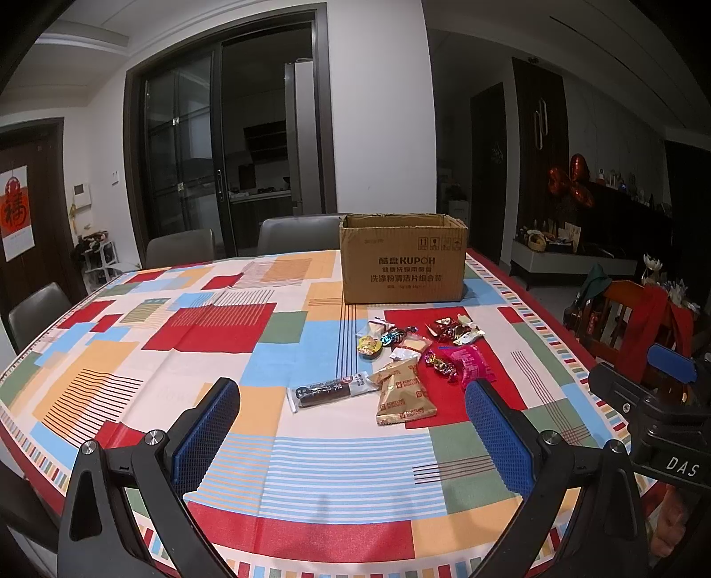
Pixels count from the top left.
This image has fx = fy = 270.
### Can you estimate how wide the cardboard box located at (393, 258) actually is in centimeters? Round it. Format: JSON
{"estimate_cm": 23}

